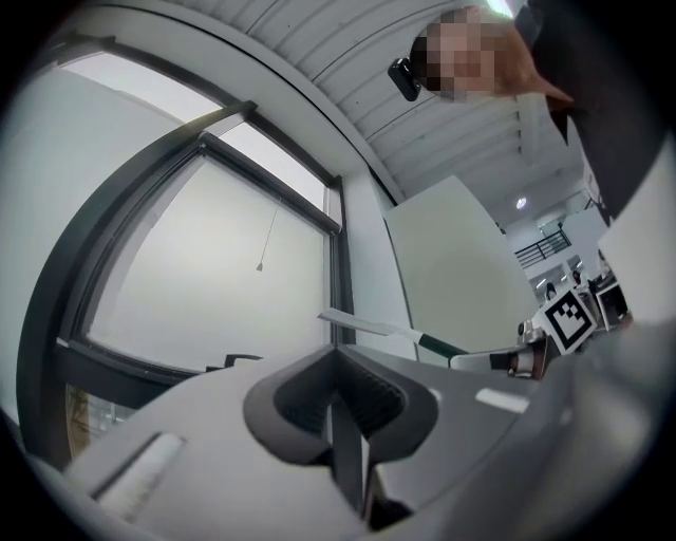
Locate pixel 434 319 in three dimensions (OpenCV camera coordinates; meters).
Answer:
(0.325, 0.169, 0.469)

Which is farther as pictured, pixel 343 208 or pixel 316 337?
pixel 343 208

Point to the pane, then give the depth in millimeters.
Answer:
(210,274), 408 millimeters

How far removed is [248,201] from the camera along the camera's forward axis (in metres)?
0.61

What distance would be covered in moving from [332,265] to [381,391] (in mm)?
741

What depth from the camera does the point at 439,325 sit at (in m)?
0.45

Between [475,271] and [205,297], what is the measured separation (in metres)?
0.83

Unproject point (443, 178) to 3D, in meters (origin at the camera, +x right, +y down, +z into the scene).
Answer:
(1.334, -1.139, 1.625)

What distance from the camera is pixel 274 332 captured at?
496mm

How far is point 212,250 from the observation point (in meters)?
0.43

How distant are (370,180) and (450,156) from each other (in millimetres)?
1311

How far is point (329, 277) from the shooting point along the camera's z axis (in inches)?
30.76

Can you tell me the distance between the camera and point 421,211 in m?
0.65

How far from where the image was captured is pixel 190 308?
0.33 m

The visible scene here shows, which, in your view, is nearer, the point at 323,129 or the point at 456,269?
the point at 456,269

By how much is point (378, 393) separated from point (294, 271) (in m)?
0.65

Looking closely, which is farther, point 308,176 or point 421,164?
point 421,164

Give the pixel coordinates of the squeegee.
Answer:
[364,325]

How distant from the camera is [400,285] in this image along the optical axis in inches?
23.39
